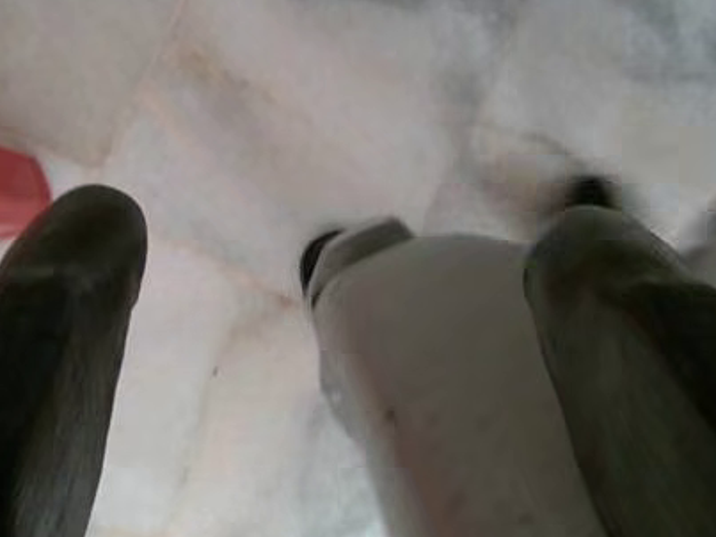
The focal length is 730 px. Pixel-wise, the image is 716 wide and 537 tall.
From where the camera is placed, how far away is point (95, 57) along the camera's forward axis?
1.951ft

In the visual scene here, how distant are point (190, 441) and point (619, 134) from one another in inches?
17.89

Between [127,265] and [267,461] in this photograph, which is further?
[267,461]

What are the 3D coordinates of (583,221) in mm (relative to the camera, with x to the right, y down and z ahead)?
(29, -6, 99)

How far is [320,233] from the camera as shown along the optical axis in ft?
2.047

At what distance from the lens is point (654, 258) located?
0.086m

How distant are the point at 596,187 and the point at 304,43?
0.280 metres

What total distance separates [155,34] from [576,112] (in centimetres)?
36.9

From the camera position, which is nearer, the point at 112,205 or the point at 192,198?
the point at 112,205

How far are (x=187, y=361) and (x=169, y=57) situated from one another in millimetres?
262

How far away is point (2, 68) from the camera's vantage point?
0.588 m

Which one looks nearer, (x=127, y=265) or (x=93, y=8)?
(x=127, y=265)

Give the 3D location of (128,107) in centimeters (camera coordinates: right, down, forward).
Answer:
(-19.8, -13.8, 60.1)

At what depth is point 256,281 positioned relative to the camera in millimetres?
622

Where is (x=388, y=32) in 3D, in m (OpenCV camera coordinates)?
(0.025, -0.202, 0.617)

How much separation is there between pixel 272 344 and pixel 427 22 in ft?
1.006

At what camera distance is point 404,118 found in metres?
0.624

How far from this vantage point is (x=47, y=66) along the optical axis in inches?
23.29

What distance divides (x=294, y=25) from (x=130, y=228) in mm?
553

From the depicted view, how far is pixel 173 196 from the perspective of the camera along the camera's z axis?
611mm

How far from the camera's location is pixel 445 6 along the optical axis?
2.032ft
